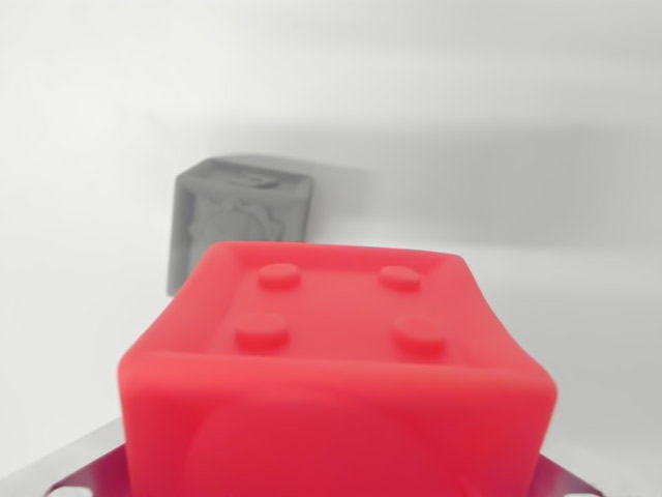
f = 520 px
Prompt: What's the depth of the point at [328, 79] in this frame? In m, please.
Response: Around 0.257m

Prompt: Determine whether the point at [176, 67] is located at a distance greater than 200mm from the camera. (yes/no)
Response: Yes

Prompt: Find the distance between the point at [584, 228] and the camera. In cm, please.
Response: Around 27.6cm

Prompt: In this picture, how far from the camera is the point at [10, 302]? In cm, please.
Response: Around 29.3cm

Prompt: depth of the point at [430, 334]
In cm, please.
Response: Around 7.4cm

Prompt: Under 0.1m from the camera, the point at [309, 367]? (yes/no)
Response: Yes

